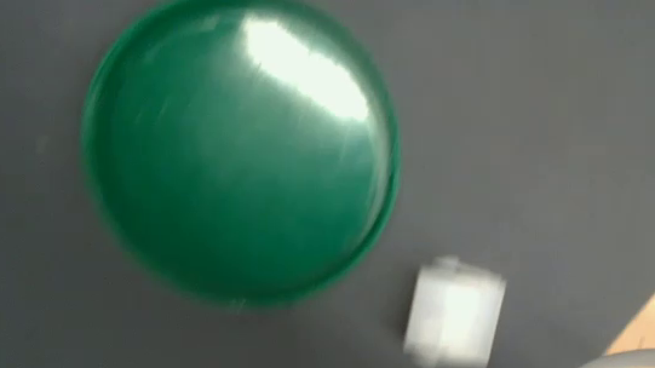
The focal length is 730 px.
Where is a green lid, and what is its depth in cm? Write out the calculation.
Position in the image: (239, 147)
Edge pixels: (84, 152), (398, 152)
Apparent span = 398 - 84 = 314 px
Real span ~ 9.0 cm
Depth = focal length * real span / apparent span = 730 * 9.0 / 314 = 20.9 cm
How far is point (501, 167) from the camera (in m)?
0.211
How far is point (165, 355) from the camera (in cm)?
22.4
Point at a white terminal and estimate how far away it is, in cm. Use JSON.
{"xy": [455, 314], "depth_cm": 20.6}
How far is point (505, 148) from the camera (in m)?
0.210
